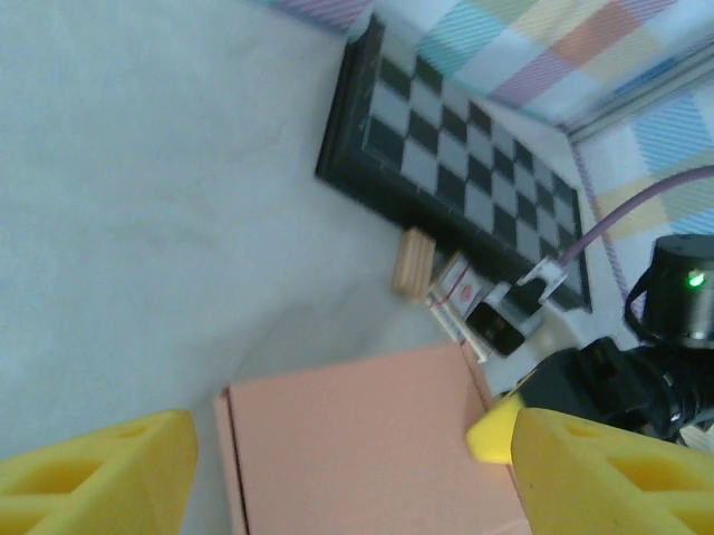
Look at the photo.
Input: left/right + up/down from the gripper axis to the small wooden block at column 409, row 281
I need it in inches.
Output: Move the gripper 2.0 inches to the right and 3.9 inches down.
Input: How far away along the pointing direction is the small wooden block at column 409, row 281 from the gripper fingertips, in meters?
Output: Roughly 0.259 meters.
